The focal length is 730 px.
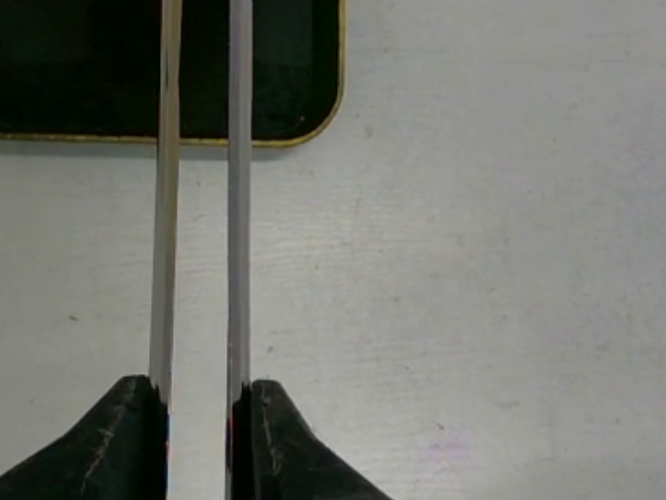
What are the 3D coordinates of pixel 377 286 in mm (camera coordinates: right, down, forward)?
(21, 19, 365)

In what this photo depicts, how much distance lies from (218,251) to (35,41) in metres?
0.129

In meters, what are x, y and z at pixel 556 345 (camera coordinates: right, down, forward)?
(0.113, 0.050, 0.387)

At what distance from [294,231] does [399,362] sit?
0.273ft

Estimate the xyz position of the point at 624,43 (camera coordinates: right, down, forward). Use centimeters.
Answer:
(14.9, -10.6, 41.0)

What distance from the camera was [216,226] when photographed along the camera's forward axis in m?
0.347

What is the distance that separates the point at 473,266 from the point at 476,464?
0.100m

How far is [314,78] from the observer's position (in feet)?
1.178

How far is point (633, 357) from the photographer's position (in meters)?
0.397

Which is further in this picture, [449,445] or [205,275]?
[449,445]

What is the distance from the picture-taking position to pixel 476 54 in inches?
15.30

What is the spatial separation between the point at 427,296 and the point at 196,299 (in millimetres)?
115

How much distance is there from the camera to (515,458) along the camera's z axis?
37.6cm

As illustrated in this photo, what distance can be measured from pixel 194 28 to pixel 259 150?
0.065 metres

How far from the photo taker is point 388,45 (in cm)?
37.7

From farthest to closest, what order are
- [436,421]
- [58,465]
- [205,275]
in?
1. [436,421]
2. [205,275]
3. [58,465]

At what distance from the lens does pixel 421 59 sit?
15.00 inches

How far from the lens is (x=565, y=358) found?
387 mm

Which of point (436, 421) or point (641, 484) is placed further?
point (641, 484)

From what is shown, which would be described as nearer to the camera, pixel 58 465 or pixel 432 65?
pixel 58 465

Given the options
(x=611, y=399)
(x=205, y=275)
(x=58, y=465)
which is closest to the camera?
(x=58, y=465)

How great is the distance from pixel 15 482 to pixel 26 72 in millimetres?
285

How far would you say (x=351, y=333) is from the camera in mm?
360
